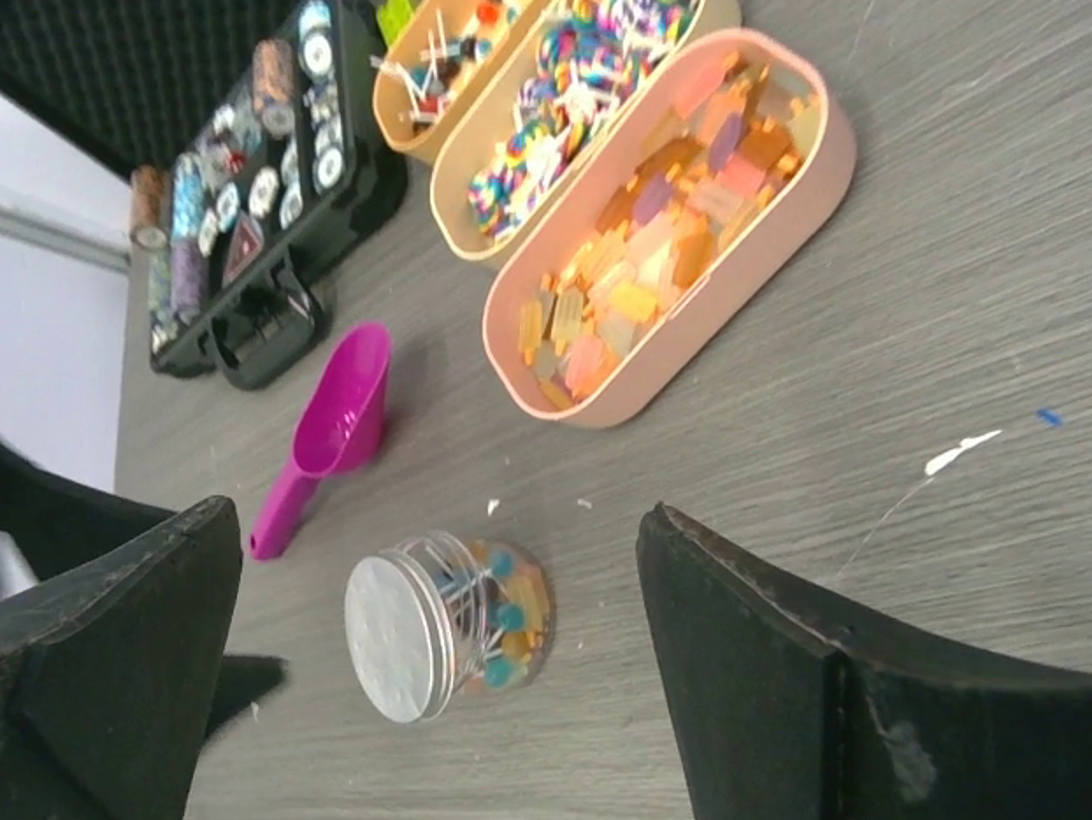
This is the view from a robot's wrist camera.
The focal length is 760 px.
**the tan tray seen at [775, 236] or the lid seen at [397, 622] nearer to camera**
tan tray

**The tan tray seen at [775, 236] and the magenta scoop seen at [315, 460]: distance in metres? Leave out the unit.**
0.323

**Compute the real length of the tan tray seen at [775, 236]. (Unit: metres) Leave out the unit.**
0.191

